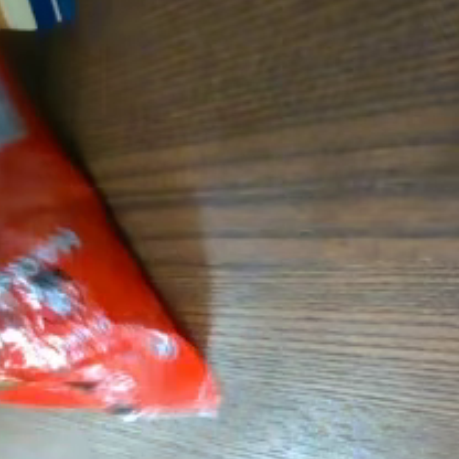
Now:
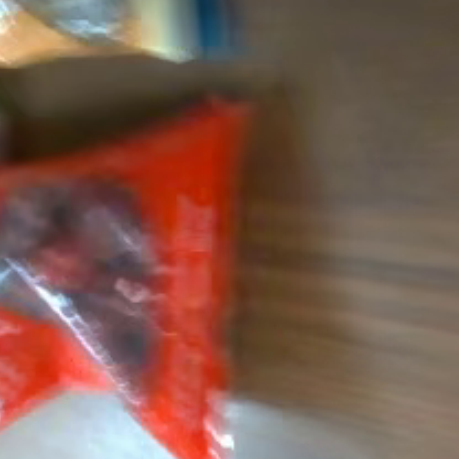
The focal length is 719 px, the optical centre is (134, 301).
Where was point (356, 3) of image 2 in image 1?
out of view
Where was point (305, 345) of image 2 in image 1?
[184, 277]
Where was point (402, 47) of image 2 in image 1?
out of view
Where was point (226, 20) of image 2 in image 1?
out of view
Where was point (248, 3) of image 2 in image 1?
out of view
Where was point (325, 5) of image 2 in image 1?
out of view
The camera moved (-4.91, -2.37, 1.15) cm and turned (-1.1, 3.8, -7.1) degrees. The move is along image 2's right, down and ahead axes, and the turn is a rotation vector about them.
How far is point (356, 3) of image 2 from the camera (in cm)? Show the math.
In image 1: out of view, so can't triangulate
Estimated depth ~ 17.5 cm
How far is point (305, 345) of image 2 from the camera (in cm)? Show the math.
In image 1: (184, 277)
Lens distortion: small
Corrected for the turn = (184, 277) rotated by (1.1, -3.8, 7.1) degrees = (140, 267)
Shift in x = 140 - 305 = -165 px
Pixels from centre = 140 - 134 = 6 px
Depth = (focal length * move right - pixels from centre * move ahead) / shift = (719 * (-4.91) - 6 * 1.15) / (-165) = (-3530.29 - 6.9) / (-165) = -3537.19 / (-165) = 21.4 cm
